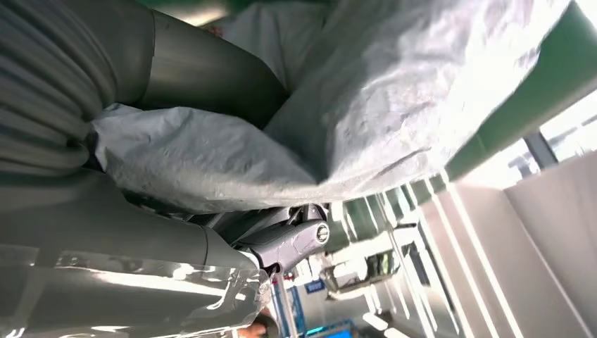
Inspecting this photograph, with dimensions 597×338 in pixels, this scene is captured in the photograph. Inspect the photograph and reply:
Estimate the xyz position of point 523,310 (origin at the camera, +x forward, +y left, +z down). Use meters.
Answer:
(2.723, -2.052, 1.253)

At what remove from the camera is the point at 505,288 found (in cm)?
281.8

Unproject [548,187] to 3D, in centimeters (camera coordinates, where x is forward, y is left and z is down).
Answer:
(253.7, -212.0, 12.4)

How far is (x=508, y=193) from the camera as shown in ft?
9.853

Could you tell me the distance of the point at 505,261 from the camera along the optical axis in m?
2.881

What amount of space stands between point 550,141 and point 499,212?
0.803m

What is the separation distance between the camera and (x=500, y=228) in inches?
117.45

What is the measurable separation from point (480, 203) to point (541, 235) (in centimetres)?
56.5

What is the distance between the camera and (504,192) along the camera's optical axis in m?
3.064

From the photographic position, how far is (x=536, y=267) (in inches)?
109.45

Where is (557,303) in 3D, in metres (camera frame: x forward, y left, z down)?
(2.653, -2.301, 1.157)

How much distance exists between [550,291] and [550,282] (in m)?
0.085

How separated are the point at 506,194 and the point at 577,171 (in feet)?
2.641

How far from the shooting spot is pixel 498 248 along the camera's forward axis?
9.640 feet

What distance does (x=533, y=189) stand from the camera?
2691mm

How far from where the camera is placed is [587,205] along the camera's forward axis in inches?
88.95
